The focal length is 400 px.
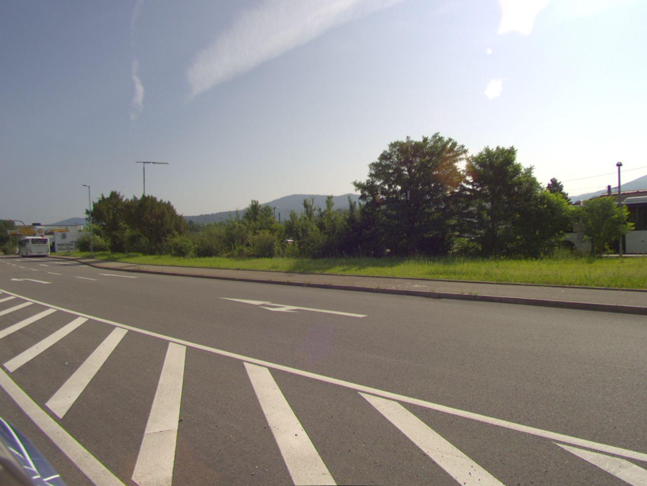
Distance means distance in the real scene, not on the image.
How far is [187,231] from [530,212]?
31.4 metres

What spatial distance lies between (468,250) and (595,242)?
20.4 feet

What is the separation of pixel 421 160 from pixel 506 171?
6.24 metres

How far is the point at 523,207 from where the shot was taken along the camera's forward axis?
67.2 feet

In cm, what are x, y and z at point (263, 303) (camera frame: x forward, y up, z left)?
(1041, -151, 153)

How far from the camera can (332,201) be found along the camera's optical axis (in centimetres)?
2837

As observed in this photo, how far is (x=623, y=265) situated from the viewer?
545 inches

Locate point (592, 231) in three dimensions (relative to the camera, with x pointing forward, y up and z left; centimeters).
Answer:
(1823, 51, -1246)

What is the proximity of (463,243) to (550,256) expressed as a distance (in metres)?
5.10

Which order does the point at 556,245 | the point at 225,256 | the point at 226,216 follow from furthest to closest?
the point at 226,216
the point at 225,256
the point at 556,245

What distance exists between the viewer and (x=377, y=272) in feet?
52.3

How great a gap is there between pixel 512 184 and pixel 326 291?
488 inches

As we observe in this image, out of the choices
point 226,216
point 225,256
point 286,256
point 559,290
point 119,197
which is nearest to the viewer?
point 559,290

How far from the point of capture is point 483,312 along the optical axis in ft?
28.0

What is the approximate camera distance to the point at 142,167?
46.1 metres

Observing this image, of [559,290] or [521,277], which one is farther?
[521,277]

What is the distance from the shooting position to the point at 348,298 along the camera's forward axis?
11.3m

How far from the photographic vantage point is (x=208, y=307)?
10150 millimetres

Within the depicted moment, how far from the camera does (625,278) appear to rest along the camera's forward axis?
10.3m

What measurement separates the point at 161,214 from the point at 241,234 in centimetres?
1202

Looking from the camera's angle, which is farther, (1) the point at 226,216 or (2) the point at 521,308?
(1) the point at 226,216

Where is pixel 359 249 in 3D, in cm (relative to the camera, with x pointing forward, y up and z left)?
(2513, -40, -227)

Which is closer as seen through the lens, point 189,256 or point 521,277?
point 521,277
